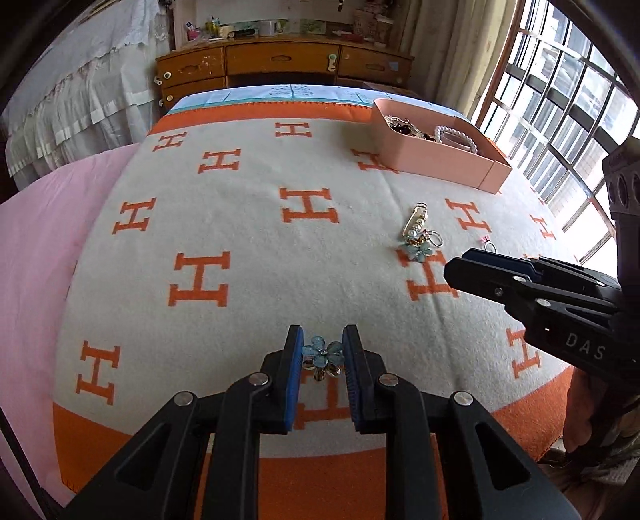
I want to know how far pixel 385,328 is from the camera.
Answer: roughly 15 centimeters
From where this photo was taken, how far away is pixel 199,400?
Answer: roughly 7 centimeters
Depth reading at pixel 256,172?
Answer: roughly 23 centimeters
quick q: pixel 495,436 farther from cam than pixel 517,343?
Answer: no
How far is pixel 412,376 from me, looking through this camera?
Answer: roughly 14 centimeters
How far does pixel 199,400 sit from pixel 385,328?
Answer: roughly 12 centimeters
